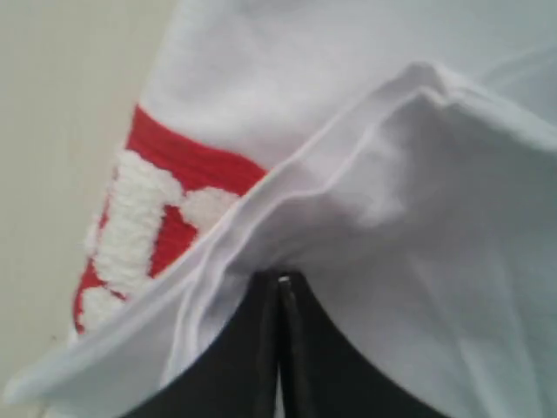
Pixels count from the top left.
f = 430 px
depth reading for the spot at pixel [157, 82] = 14.4 cm.
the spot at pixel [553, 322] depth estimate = 12.2 cm.
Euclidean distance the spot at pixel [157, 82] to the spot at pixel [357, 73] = 6.6 cm.
